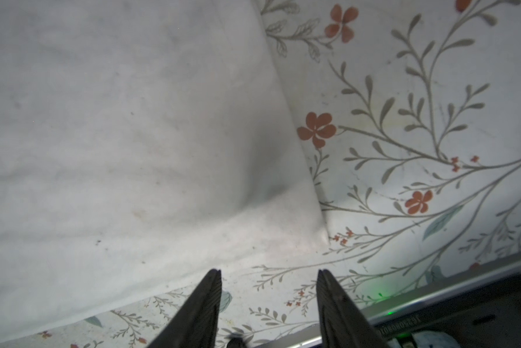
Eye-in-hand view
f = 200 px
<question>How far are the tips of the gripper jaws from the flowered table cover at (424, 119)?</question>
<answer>112mm</answer>
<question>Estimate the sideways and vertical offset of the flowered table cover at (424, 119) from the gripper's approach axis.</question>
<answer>right 84mm and up 62mm</answer>
